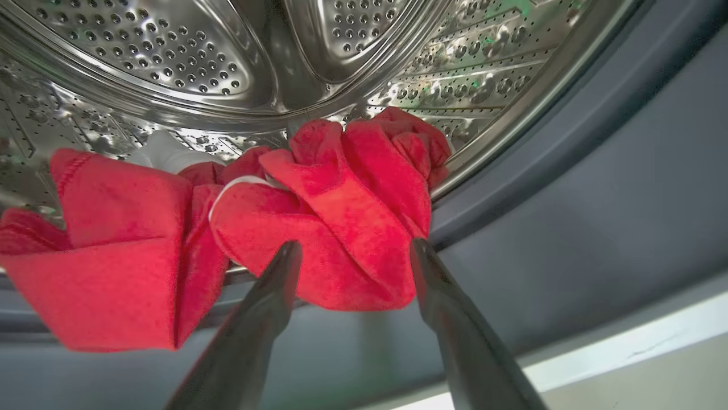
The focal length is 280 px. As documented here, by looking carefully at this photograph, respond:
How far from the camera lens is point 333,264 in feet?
0.404
